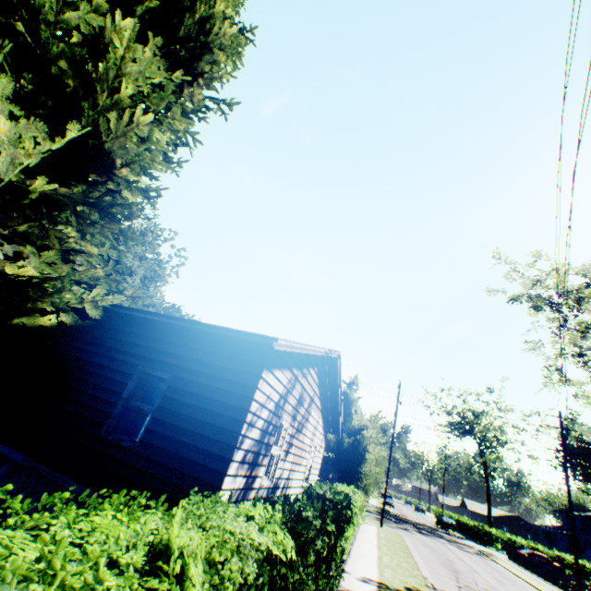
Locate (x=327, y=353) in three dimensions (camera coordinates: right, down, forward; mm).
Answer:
(1038, 1880, 9625)

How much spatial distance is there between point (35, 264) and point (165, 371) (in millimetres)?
3254

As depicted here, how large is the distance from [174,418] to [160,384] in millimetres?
12691

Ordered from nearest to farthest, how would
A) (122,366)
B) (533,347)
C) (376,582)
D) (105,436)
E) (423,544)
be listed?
(105,436)
(122,366)
(376,582)
(533,347)
(423,544)

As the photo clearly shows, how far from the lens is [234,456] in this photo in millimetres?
5598

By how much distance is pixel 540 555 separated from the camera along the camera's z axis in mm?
35625

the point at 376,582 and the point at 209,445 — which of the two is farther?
the point at 376,582

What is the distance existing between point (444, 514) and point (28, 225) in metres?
97.6

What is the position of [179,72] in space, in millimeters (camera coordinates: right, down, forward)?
(-3389, -6521, 8641)

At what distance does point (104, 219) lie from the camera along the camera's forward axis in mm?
6117

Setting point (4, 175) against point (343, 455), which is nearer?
point (4, 175)

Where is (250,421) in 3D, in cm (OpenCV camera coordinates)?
(-92, 259, 607)

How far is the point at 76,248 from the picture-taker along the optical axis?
25.8 ft

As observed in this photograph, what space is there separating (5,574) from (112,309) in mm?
6039

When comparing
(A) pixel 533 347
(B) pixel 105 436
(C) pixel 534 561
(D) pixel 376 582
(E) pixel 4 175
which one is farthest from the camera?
(C) pixel 534 561

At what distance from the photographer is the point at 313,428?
11656 mm

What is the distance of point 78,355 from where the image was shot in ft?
25.3

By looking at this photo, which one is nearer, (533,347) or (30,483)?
(30,483)

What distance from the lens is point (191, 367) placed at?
6777 mm

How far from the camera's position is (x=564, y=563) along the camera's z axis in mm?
38969

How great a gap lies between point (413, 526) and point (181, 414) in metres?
39.5

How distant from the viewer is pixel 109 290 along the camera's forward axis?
7.82 meters

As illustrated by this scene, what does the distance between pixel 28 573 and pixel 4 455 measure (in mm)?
7997
